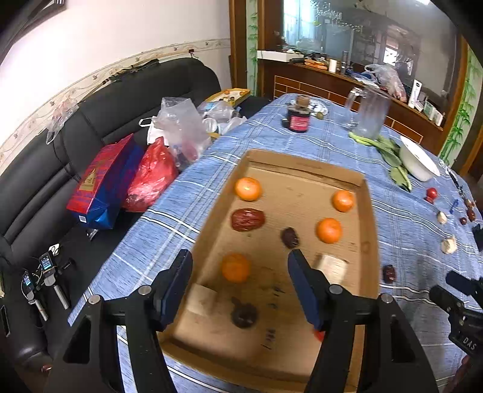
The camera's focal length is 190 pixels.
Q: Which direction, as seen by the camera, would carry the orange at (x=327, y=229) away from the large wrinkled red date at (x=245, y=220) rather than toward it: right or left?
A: right
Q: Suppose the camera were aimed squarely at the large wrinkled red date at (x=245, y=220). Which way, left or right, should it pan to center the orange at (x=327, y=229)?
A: right
